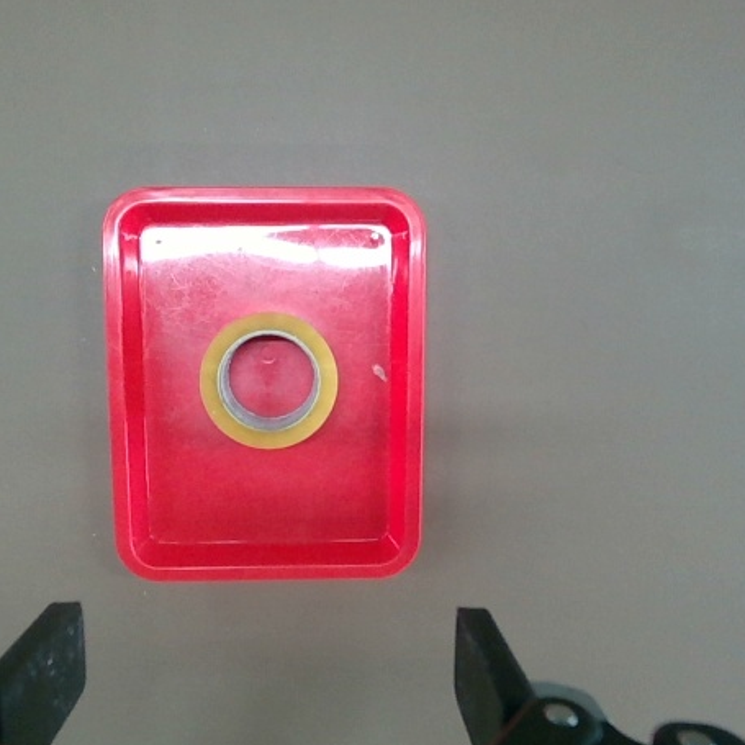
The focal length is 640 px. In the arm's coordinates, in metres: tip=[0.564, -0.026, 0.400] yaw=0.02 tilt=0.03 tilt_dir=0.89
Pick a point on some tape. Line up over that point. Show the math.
Tape: at (259, 431)
Going straight down, the gripper lands at: (289, 427)
Gap right in the image: about -0.024 m
Gap up in the image: about -0.004 m
Image right, in the arm's axes = (cos(yaw), sin(yaw)) = (cos(0.02), sin(0.02)) = (1.000, 0.020)
Image up, in the arm's axes = (-sin(yaw), cos(yaw)) = (-0.020, 1.000)
Move = gap right * image right + gap up * image up = -0.024 * (1.000, 0.020) + (-0.004) * (-0.020, 1.000) = (-0.024, -0.004) m
New position = tip + move = (0.564, -0.026) + (-0.024, -0.004) = (0.540, -0.030) m
Length of the move = sqrt((-0.024)^2 + (-0.004)^2) = 0.024 m
Lined up already (within 0.02 m)? 0.024 >= 0.02, so no
